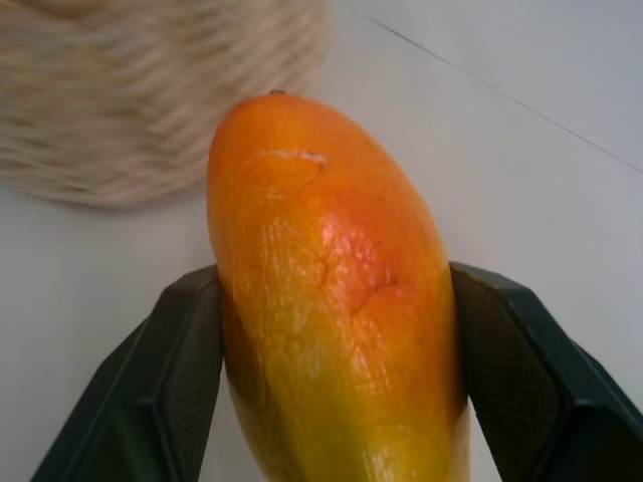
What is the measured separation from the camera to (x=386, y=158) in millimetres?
91

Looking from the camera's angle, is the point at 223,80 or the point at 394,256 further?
the point at 223,80

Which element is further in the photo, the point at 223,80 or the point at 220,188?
the point at 223,80

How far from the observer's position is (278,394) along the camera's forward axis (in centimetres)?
6.7

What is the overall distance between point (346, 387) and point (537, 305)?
0.117 feet

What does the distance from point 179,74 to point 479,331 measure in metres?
0.106

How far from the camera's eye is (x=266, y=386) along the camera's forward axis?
6.9 centimetres

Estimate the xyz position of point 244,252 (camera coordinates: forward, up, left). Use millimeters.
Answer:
(74, -3, 13)

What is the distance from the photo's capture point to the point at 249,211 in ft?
0.246

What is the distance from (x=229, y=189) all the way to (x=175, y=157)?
0.242ft

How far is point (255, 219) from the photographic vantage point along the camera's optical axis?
0.074 metres

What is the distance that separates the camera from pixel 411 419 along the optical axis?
0.065 metres

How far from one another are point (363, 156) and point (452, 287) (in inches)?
1.34

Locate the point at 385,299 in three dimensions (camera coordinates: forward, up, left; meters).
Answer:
(0.069, -0.011, -0.012)

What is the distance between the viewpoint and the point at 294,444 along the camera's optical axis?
0.066m

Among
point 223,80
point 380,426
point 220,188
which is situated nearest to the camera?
point 380,426

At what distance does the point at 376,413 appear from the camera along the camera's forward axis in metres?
0.062

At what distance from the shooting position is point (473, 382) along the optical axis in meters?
0.077

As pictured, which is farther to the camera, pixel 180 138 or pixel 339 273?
pixel 180 138

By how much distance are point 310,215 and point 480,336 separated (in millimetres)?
40

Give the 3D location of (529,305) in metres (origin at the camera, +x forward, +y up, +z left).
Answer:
(0.068, -0.011, -0.037)

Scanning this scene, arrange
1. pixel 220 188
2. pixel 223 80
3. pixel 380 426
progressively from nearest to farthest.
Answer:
pixel 380 426 < pixel 220 188 < pixel 223 80
